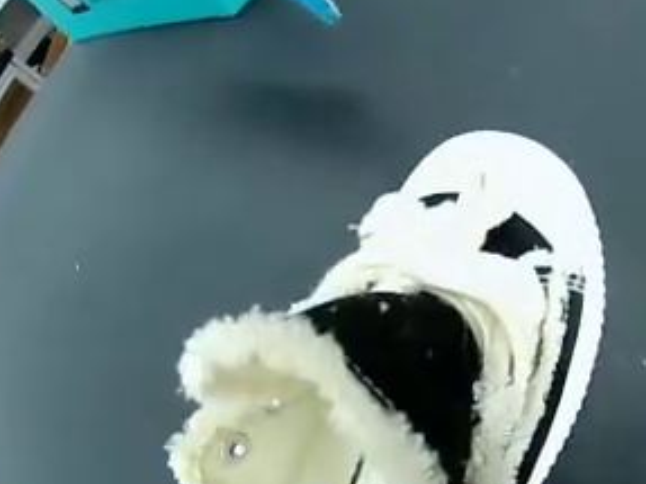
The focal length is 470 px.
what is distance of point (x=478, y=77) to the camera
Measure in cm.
25.4
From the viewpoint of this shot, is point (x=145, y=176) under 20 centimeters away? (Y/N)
N
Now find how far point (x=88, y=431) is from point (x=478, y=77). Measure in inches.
12.9
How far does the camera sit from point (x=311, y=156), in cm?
27.6
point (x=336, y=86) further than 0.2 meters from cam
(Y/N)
Y
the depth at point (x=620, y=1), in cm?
24.5
